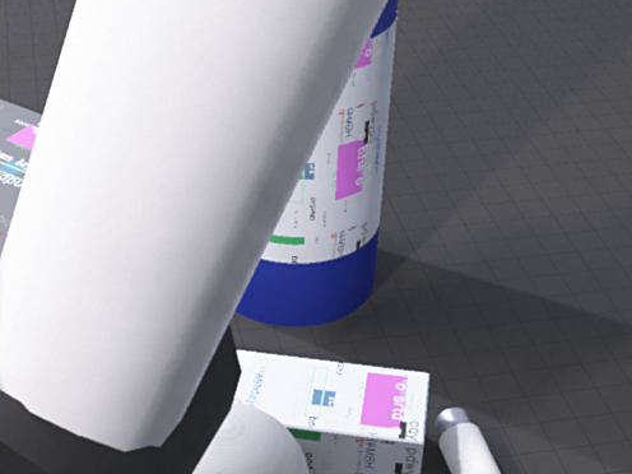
d(pixel (344,176), the plug at pixel (469,459)) - 14 centimetres
the plug at pixel (469,459) z distance from camera - 53 centimetres
farther of pixel (77,193) and pixel (400,144) - pixel (400,144)
pixel (217,319) distance from lens - 29 centimetres
